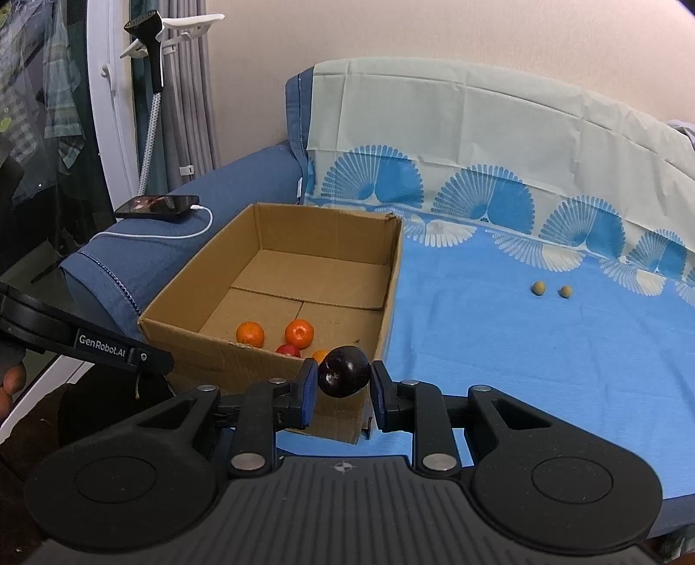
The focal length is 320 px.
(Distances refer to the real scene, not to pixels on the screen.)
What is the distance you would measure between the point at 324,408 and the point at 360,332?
0.162 m

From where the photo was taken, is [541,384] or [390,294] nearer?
[390,294]

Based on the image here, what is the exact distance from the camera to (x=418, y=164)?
0.767 metres

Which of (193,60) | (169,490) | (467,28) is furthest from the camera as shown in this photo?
(193,60)

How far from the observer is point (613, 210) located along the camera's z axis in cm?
62.8

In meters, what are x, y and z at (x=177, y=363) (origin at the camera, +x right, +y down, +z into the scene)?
(-0.203, 0.088, 0.351)

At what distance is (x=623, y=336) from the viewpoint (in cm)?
46.0

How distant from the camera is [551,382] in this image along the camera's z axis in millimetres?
405

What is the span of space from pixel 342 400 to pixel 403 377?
0.144 metres

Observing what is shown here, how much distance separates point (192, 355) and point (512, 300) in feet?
1.785

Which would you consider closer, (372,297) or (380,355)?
(380,355)

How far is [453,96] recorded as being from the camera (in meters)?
0.670

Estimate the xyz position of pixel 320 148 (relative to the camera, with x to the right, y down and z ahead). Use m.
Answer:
(-0.065, -0.383, 0.816)

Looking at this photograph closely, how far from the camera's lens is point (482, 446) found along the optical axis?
2.84 inches

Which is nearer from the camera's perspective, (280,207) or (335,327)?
(335,327)

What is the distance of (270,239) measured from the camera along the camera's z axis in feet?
2.059

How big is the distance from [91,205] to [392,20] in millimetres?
1542

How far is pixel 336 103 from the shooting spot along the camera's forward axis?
760mm

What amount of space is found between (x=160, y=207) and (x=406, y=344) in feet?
1.548

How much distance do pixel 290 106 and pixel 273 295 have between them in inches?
22.72

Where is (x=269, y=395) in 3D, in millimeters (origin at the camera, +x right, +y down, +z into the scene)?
(-22, 30, 89)

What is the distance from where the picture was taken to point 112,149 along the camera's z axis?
90.6 cm

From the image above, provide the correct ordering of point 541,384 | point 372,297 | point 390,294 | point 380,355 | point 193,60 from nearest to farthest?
point 380,355 → point 390,294 → point 541,384 → point 372,297 → point 193,60
